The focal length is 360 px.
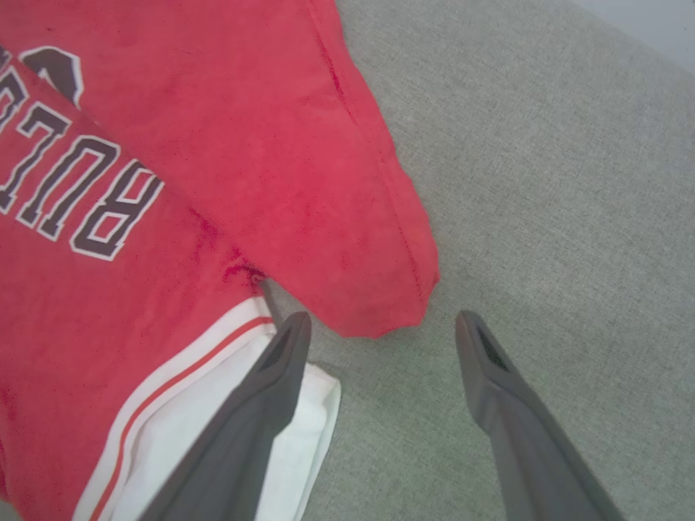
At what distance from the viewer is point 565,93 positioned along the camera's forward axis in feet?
0.776

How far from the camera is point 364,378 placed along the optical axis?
0.640 feet

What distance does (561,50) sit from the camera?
24.7 cm

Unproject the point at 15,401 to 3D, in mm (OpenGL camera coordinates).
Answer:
(-171, -72, -190)

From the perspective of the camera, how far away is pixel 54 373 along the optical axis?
0.190 meters

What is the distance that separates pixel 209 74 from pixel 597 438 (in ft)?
0.980

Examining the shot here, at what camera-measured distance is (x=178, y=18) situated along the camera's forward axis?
8.62 inches

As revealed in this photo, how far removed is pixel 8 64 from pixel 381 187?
23.4 cm

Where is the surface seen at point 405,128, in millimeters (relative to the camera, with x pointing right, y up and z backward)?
(36, 83, -224)

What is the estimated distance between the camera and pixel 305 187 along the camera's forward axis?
0.194 metres

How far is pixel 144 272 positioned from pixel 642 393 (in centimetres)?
28.3

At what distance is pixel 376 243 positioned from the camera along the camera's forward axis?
18.4cm

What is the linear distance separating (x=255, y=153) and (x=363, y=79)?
7.9 centimetres

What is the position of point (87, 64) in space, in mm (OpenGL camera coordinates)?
(-145, 109, -205)

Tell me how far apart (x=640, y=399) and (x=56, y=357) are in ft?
1.045

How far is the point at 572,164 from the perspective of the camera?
22.2cm

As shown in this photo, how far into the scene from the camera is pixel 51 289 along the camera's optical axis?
19.6cm

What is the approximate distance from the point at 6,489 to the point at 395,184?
25.4 centimetres
